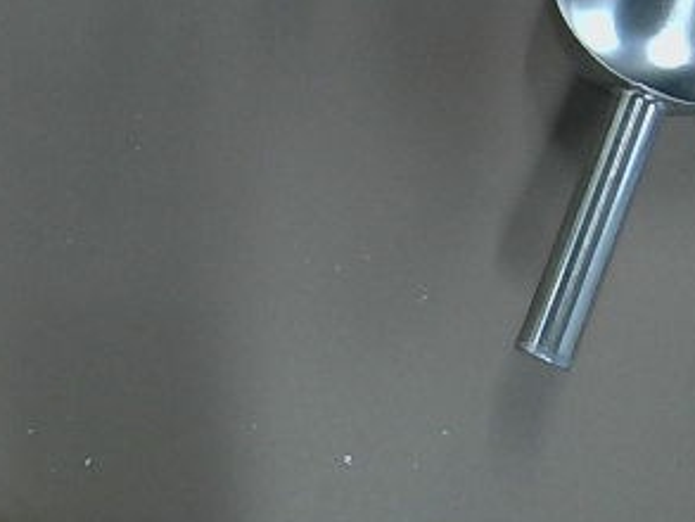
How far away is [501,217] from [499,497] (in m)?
0.103

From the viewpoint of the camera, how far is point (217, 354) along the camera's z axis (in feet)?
1.367

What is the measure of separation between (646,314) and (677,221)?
36 mm

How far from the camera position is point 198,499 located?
41.9cm

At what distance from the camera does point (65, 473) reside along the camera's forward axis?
41.7 centimetres

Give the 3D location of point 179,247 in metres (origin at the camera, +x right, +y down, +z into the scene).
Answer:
(-0.064, -0.005, 0.414)

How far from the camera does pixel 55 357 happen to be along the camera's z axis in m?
0.414

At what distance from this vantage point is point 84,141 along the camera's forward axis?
41.0cm

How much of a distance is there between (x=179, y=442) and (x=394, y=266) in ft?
0.343

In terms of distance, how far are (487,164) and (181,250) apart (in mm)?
120

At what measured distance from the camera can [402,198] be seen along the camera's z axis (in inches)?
16.39

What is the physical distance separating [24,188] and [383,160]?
0.450 feet

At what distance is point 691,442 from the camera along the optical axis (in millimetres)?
426

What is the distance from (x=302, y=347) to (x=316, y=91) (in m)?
0.097

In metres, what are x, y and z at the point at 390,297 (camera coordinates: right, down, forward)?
(0.016, 0.013, 0.418)

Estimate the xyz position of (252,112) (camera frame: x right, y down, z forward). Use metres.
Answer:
(-0.036, -0.056, 0.413)

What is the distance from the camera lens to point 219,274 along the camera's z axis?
1.362 feet

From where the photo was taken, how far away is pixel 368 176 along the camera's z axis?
415mm
